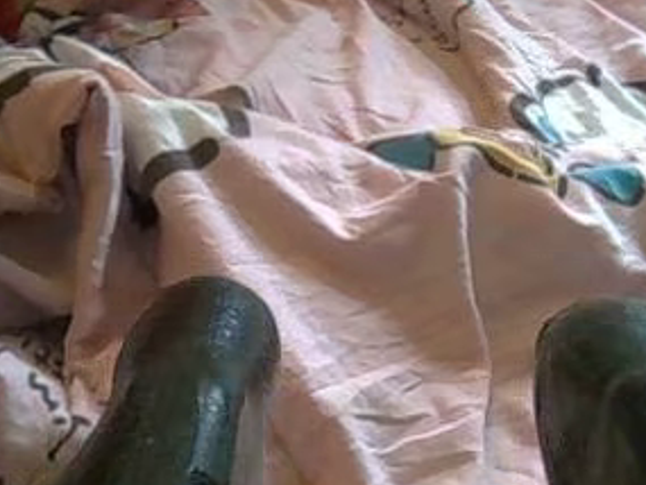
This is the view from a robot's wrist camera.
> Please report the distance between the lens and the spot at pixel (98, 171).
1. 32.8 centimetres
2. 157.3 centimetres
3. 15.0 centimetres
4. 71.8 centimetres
1.
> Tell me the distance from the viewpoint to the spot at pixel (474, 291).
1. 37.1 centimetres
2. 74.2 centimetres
1.
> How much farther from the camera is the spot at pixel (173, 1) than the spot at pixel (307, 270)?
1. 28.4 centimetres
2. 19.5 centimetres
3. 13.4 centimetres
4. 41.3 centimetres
1.
